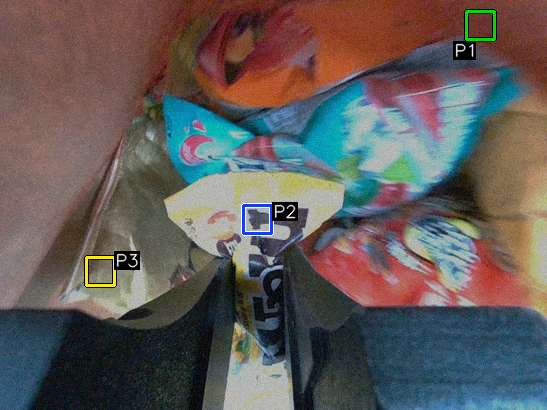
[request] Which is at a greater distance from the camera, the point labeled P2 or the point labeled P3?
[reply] point labeled P3
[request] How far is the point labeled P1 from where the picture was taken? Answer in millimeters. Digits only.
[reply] 152
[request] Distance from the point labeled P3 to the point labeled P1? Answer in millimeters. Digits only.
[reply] 209
